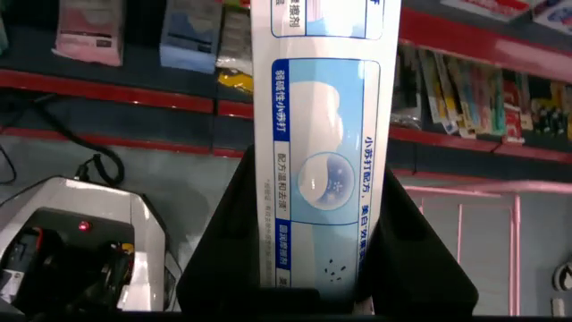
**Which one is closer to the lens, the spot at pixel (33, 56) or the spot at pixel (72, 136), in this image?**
spot at pixel (33, 56)

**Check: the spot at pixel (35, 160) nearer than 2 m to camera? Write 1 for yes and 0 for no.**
1

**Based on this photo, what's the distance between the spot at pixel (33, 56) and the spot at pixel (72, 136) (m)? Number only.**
0.484

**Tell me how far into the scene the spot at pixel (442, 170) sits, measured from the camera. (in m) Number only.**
1.299

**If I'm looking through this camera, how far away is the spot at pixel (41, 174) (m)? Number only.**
1.038

